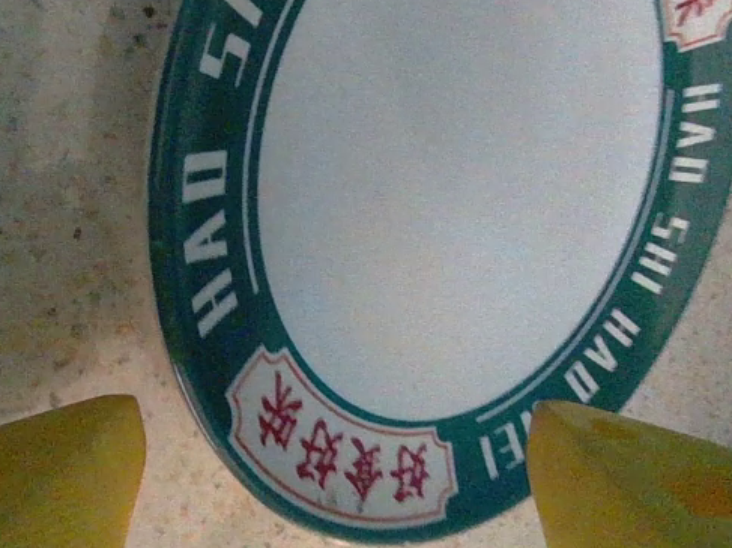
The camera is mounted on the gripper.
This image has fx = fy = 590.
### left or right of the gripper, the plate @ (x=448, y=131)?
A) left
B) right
B

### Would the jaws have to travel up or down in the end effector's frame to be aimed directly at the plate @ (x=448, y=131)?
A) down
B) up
B

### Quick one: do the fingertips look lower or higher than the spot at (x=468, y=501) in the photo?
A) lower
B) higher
B

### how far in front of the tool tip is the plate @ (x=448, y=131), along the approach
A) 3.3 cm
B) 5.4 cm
B

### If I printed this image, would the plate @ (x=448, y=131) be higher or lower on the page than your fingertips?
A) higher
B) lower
A

